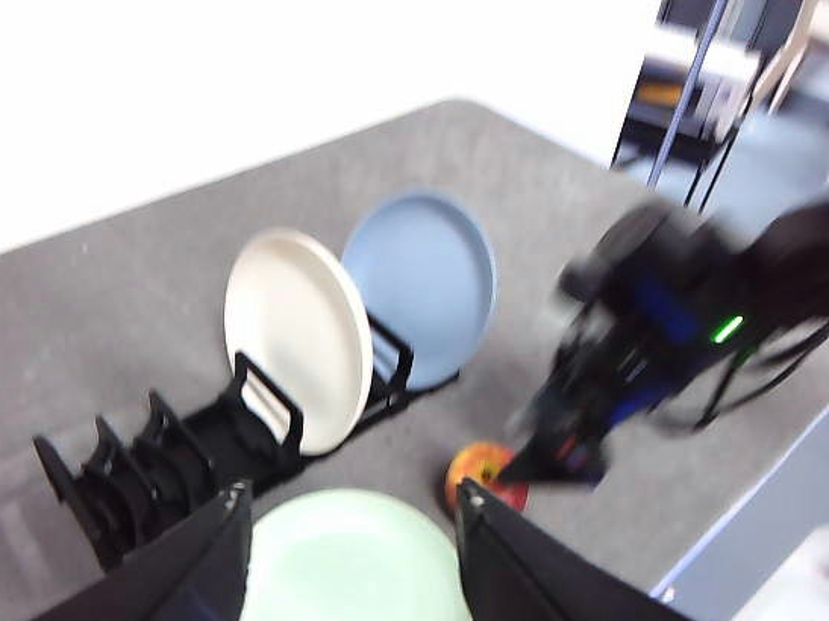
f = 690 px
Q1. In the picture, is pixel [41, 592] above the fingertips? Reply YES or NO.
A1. NO.

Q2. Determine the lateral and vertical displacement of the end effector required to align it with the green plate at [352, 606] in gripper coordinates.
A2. Left 3 mm, down 301 mm.

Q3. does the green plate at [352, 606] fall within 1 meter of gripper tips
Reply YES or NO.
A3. YES.

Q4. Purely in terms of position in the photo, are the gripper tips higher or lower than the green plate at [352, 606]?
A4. Higher.

